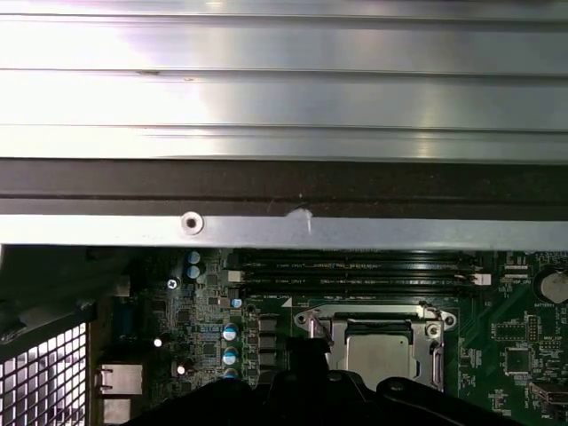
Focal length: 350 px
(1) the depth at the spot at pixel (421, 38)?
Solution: 24.2 centimeters
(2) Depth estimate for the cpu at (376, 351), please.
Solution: 21.4 centimeters
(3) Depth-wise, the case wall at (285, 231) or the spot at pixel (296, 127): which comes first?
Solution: the case wall at (285, 231)
